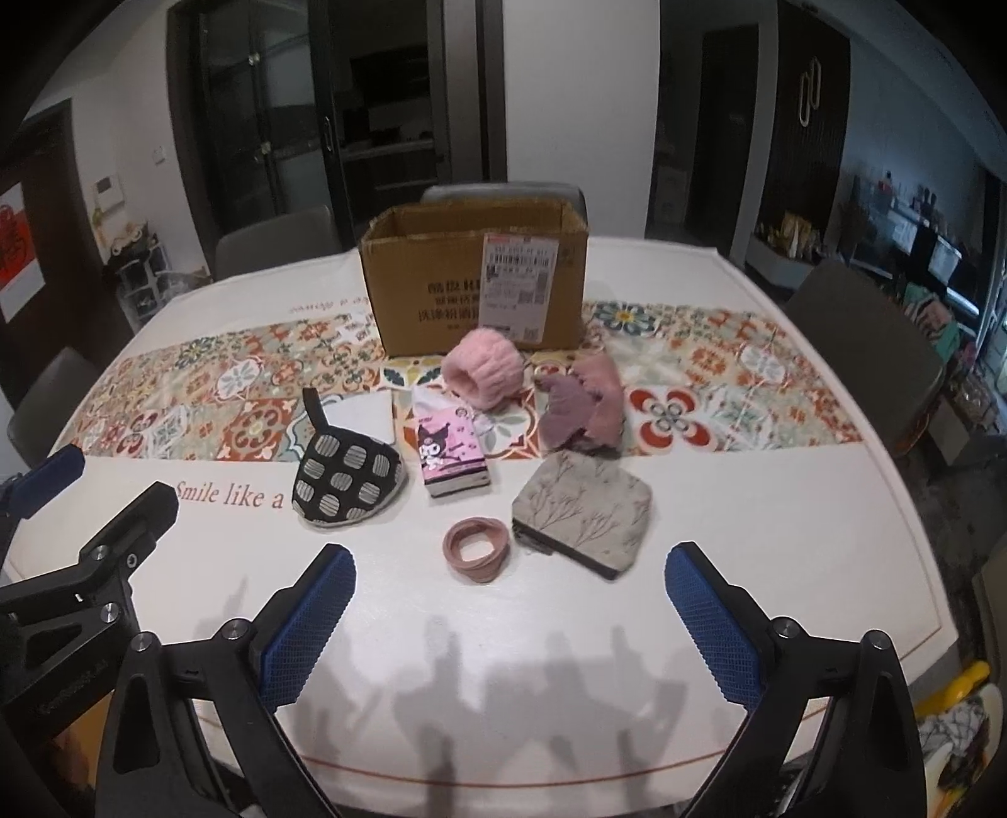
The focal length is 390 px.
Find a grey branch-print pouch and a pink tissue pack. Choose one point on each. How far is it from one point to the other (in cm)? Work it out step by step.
Grey branch-print pouch: at (585, 509), depth ≈ 28.9 cm
Pink tissue pack: at (452, 461), depth ≈ 30.5 cm
Difference across the image ≈ 10.9 cm
Depth difference = 30.5 − 28.9 = 1.6 cm
Straight-line distance = √(difference across the image² + depth difference²) = √(10.9² + 1.6²) = 11.0 cm
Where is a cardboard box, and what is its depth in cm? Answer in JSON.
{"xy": [421, 253], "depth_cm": 34.8}
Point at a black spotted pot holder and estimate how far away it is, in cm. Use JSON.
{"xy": [347, 478], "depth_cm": 28.1}
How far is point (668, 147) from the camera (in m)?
2.623
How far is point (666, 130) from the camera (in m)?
2.513
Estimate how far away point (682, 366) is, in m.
0.430
